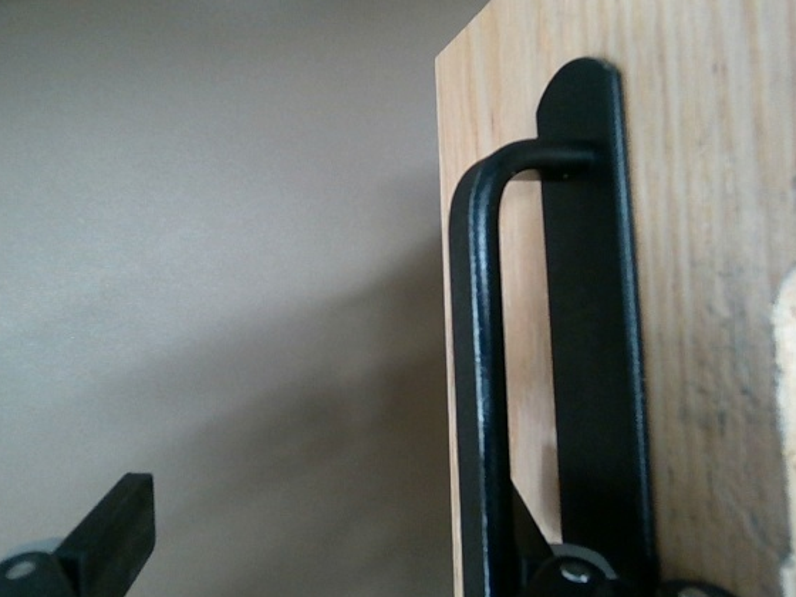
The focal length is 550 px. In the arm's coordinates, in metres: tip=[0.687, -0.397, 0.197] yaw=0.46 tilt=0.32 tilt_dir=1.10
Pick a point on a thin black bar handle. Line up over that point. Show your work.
Thin black bar handle: pixel (479, 358)
Spot straight below the gripper: (253, 368)
Gap right in the image ≈ 0.023 m
Gap up in the image ≈ 0.035 m
Image right, in the arm's axes = (cos(yaw), sin(yaw)) = (cos(0.46), sin(0.46)) = (0.896, 0.444)
Image up, in the arm's axes = (-sin(yaw), cos(yaw)) = (-0.444, 0.896)
Move = gap right × image right + gap up × image up = 0.023 × (0.896, 0.444) + 0.035 × (-0.444, 0.896) = (0.005, 0.042) m
New position = tip + move = (0.687, -0.397) + (0.005, 0.042) = (0.692, -0.355) m
Distance to move = √(0.005² + 0.042²) = 0.042 m
Already lined up (within 0.02 m)? 0.042 ≥ 0.02, so no
